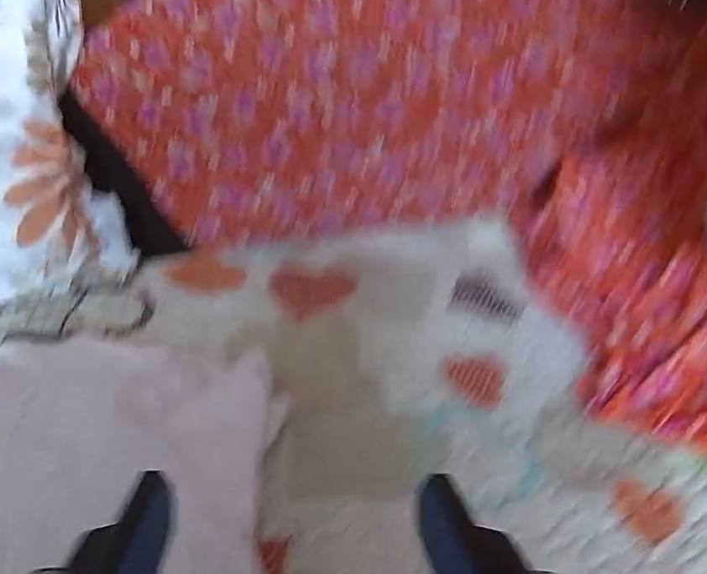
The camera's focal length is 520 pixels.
**Question:** How far away does pixel (38, 369) sit from the point where this was shot, in inches?
**Answer:** 13.0 in from the camera.

**Question:** Where along the depth axis is pixel (683, 36), counting from the camera, in inches?
**Answer:** Close to 22.0 in.

**Question:** What's the camera depth reading for pixel (543, 291), in inches?
**Answer:** 19.6 in from the camera.

**Question:** Taking 5 in as the threshold, is pixel (90, 522) beyond it from the camera?
**Answer:** yes

**Question:** Give me the direct distance from pixel (90, 522) to pixel (683, 36). Report lengths in inches.
**Answer:** It comes to 33.4 in.

**Question:** Tell me the distance from the camera to pixel (196, 144). Report lengths in inches.
**Answer:** 22.0 in, roughly.

**Question:** How far away does pixel (261, 273) sit from the point where this was shot, in inches?
**Answer:** I'd say 20.6 in.

